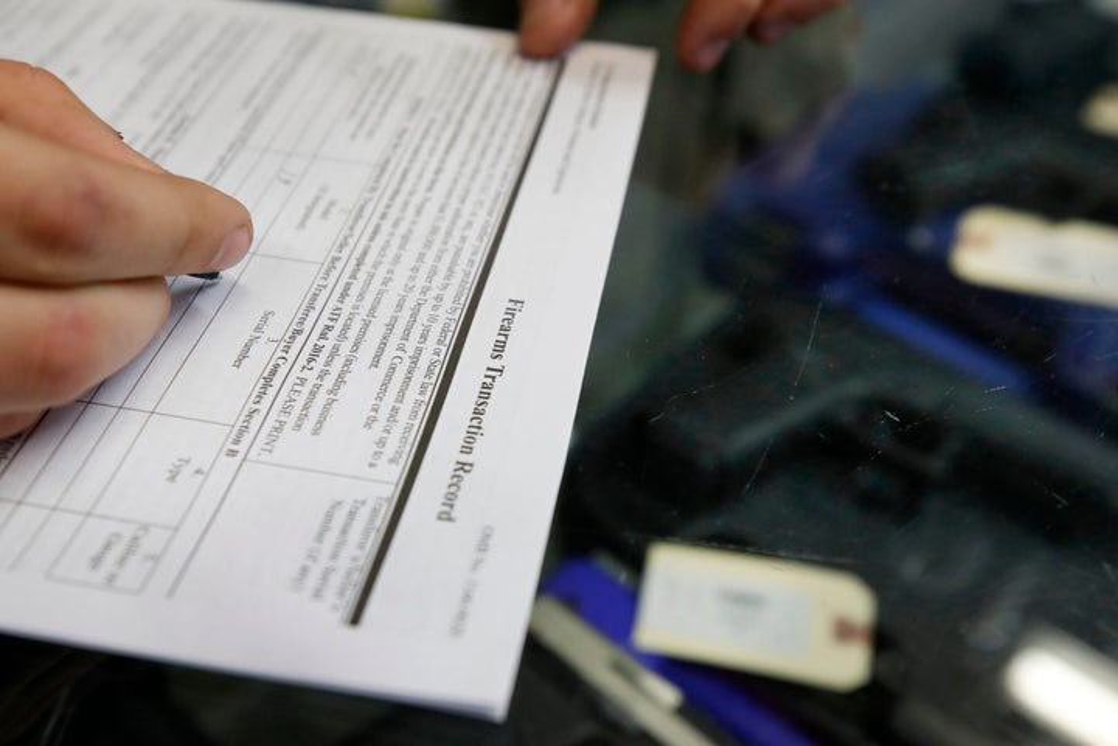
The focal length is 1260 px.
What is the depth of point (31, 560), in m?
0.346
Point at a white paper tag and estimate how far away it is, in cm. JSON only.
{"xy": [755, 616], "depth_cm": 36.2}
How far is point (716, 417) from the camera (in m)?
0.410
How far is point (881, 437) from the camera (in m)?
0.406
